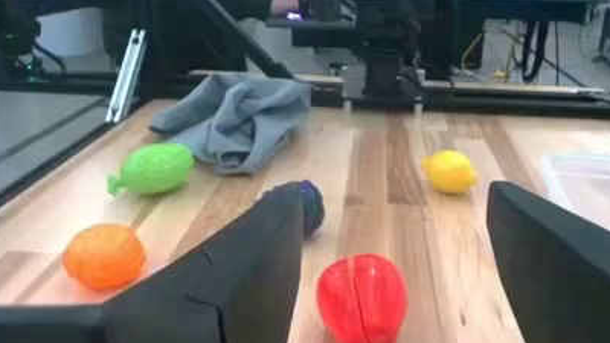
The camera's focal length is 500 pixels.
**A vertical line sweeps across the photo from left to right. Which does it reach last, the green fruit located at (156, 168) or the yellow lemon?**
the yellow lemon

**Which direction, left or right as seen by the camera, moves the green fruit located at (156, 168) horizontally farther from the yellow lemon?**
left

